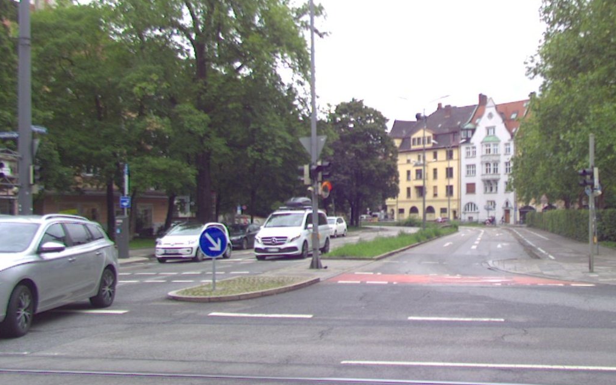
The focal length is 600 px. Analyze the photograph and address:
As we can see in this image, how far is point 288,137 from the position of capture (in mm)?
38656

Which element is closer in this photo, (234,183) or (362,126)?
(234,183)

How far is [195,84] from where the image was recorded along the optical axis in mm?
43482

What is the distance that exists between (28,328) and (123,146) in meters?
29.2

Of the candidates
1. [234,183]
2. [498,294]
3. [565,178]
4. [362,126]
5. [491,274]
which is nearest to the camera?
[498,294]

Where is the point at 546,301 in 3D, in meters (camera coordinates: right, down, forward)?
(4.16, 1.87, 10.06)

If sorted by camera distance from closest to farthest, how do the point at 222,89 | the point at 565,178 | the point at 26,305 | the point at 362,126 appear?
the point at 26,305, the point at 222,89, the point at 565,178, the point at 362,126

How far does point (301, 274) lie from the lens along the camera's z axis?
15.9 meters

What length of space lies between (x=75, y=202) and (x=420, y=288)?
2036 inches

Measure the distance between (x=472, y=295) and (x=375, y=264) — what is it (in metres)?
7.33

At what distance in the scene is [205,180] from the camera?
4268cm

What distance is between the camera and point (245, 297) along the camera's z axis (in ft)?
38.5

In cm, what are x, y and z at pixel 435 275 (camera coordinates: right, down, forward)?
(331, 209, 1526)

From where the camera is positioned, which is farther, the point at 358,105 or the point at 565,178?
the point at 358,105

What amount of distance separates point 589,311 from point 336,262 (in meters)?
11.5

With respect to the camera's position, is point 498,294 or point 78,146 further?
point 78,146

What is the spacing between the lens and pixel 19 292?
832cm

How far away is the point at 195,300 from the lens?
11531 mm

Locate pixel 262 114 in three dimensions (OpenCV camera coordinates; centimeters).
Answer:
(-286, -502, 4107)

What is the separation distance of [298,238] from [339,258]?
2279 millimetres

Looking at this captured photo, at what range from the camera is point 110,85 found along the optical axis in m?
38.2

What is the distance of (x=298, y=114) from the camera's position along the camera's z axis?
45.8 metres

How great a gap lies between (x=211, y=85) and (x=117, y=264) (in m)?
33.0
